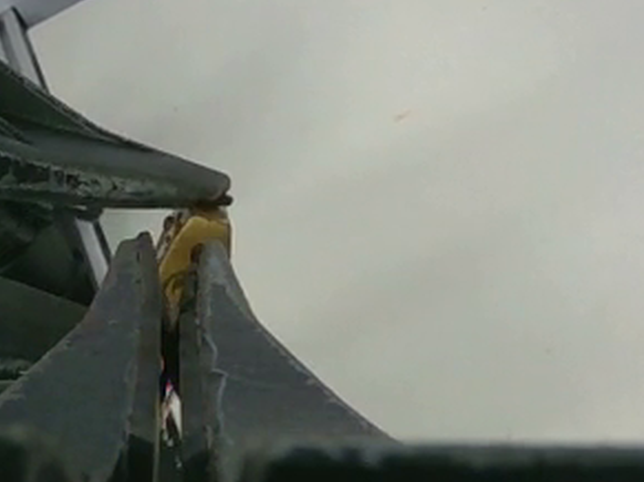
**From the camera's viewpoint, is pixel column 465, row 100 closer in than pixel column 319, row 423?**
No.

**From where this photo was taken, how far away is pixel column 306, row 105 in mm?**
Approximately 635 millimeters.

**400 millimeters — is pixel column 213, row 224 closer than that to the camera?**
Yes.

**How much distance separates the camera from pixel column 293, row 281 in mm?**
Approximately 558 millimeters.

